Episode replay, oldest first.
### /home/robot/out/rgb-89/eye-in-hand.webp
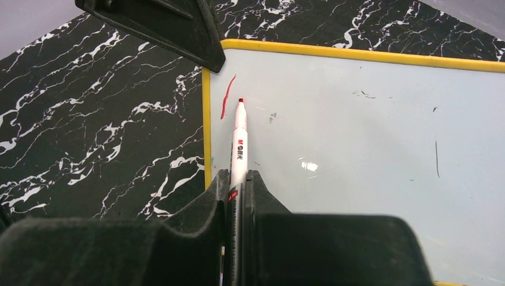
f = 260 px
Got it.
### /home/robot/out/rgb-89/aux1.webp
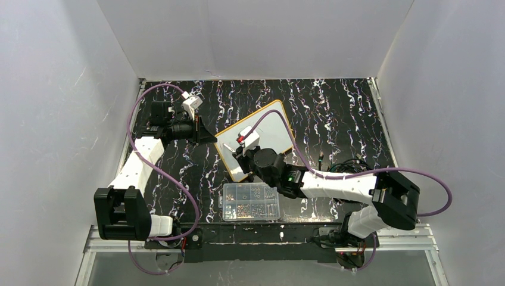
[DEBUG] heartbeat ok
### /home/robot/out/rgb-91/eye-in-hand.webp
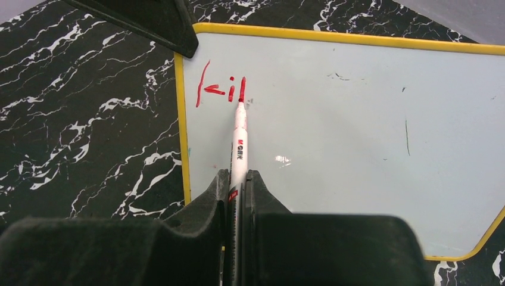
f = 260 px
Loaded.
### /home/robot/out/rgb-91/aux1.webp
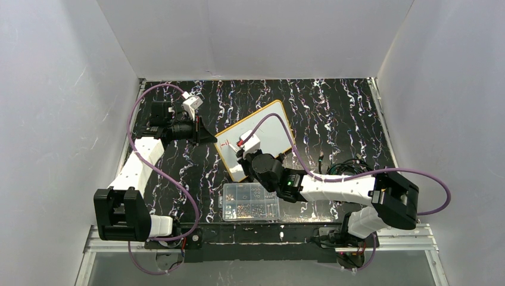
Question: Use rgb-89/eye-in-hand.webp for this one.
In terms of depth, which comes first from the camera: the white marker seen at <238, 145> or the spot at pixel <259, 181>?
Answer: The spot at pixel <259, 181>.

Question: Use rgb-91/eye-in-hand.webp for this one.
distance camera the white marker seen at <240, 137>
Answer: 0.157 meters.

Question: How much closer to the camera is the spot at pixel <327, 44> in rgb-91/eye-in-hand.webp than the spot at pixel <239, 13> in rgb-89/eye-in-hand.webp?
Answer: 0.293 meters.

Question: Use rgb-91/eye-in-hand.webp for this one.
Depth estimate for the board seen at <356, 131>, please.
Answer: 0.197 meters.

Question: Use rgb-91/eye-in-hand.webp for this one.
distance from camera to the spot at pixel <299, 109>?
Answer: 0.189 meters.

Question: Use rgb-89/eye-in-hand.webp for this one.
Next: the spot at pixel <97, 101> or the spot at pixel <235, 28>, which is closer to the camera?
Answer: The spot at pixel <97, 101>.

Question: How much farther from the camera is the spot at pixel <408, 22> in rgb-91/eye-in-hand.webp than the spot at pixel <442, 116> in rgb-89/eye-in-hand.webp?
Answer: 0.295 meters.

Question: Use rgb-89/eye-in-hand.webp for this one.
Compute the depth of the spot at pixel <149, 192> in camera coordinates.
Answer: 0.321 meters.

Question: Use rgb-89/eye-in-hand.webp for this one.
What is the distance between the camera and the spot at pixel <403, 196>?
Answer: 0.208 meters.

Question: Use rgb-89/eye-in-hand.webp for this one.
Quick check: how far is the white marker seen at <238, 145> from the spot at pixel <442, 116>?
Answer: 0.141 meters.

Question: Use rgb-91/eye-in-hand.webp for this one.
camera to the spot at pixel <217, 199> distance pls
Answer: 0.097 meters.

